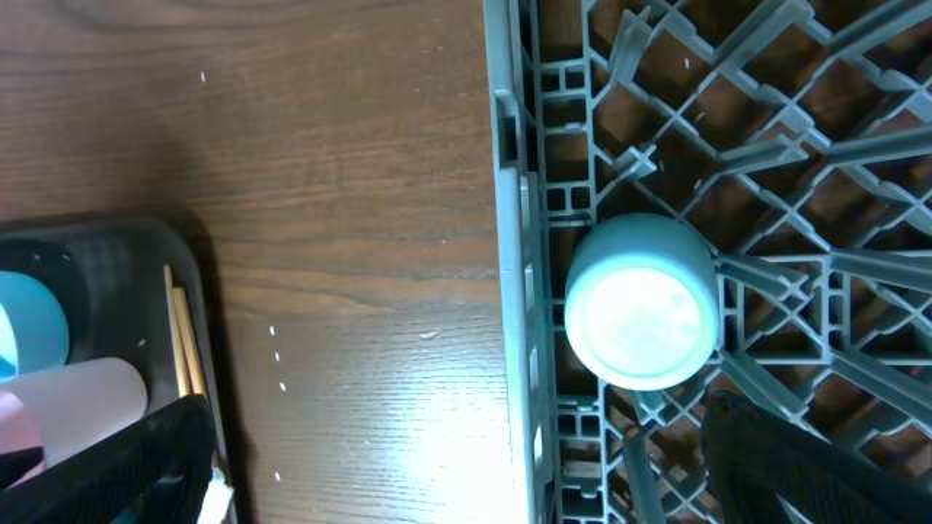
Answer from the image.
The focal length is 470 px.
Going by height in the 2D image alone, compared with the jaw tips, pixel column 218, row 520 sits lower.
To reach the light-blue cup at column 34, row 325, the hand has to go left.
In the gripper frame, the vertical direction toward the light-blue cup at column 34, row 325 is down.
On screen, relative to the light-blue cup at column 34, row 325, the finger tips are lower.
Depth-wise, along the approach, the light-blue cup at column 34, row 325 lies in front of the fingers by 219mm.
